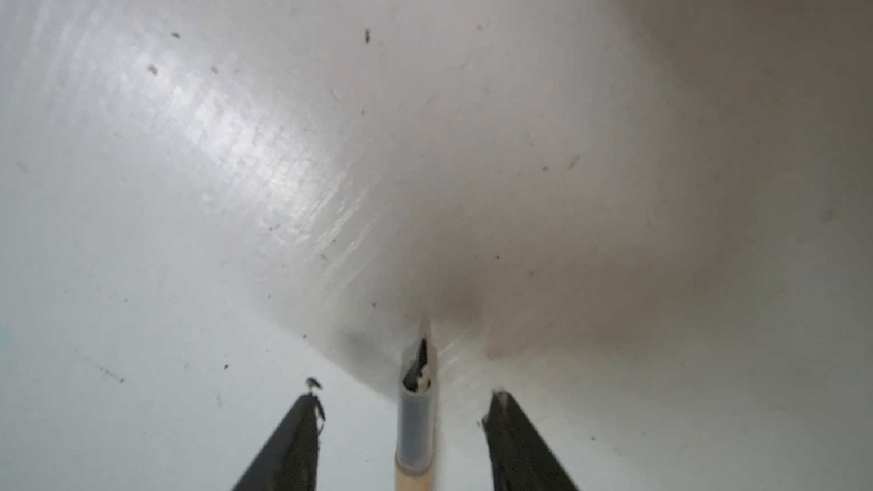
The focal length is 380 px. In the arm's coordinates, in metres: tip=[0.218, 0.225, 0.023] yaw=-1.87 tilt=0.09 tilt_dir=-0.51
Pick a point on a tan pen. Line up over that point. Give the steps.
Tan pen: at (415, 453)
Going straight down, the gripper lands at: (398, 370)
Gap right in the picture ~ 0.004 m
Gap up in the picture ~ -0.027 m
Picture right, in the arm's axes = (cos(yaw), sin(yaw)) = (cos(-1.87), sin(-1.87)) = (-0.295, -0.956)
Picture up, in the arm's axes = (-sin(yaw), cos(yaw)) = (0.956, -0.295)
Move = gap right * picture right + gap up * picture up = 0.004 * (-0.295, -0.956) + (-0.027) * (0.956, -0.295) = (-0.027, 0.004) m
Goal = tip + move = (0.218, 0.225) + (-0.027, 0.004) = (0.191, 0.229) m
Length of the move = sqrt((-0.027)**2 + 0.004**2) = 0.027 m
Lined up before the move (within 0.02 m)? 0.027 >= 0.02, so no
